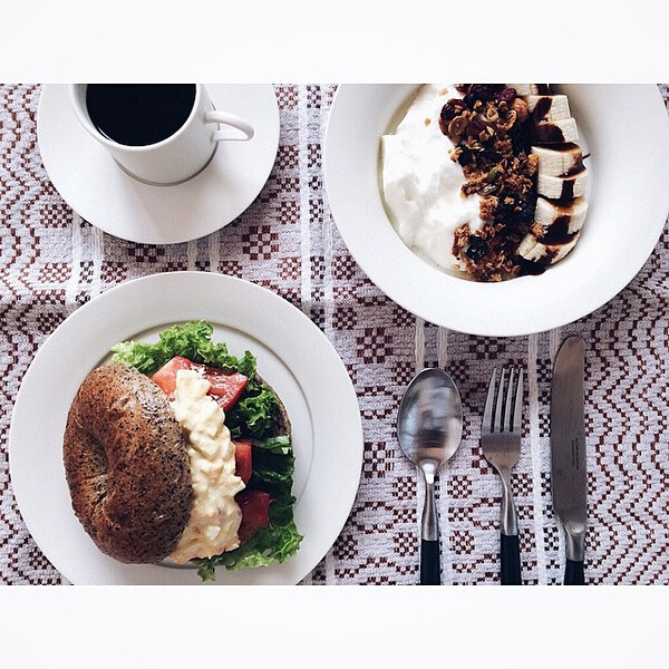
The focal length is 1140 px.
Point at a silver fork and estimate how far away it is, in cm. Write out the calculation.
Pixel: (505, 461)
Edge pixels: (503, 369), (510, 583)
Apparent size = sqrt((510 - 503)**2 + (583 - 369)**2) = 214 px
True size ~ 13.8 cm
Distance from the camera = focal length * true size / apparent size = 1140 * 13.8 / 214 = 73.5 cm
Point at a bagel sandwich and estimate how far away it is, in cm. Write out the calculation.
Pixel: (182, 455)
Edge pixels: (113, 348), (260, 564)
Apparent size = sqrt((260 - 113)**2 + (564 - 348)**2) = 261 px
True size ~ 15.3 cm
Distance from the camera = focal length * true size / apparent size = 1140 * 15.3 / 261 = 66.8 cm
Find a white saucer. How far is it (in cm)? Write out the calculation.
Pixel: (160, 202)
Edge pixels: (50, 177), (271, 166)
Apparent size = sqrt((271 - 50)**2 + (177 - 166)**2) = 221 px
True size ~ 14.1 cm
Distance from the camera = focal length * true size / apparent size = 1140 * 14.1 / 221 = 72.7 cm
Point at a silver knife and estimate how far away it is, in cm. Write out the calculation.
Pixel: (569, 453)
Edge pixels: (569, 337), (573, 584)
Apparent size = sqrt((573 - 569)**2 + (584 - 337)**2) = 247 px
True size ~ 16.0 cm
Distance from the camera = focal length * true size / apparent size = 1140 * 16.0 / 247 = 73.8 cm
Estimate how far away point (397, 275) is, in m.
0.706
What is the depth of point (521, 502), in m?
0.740
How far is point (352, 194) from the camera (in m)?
0.708
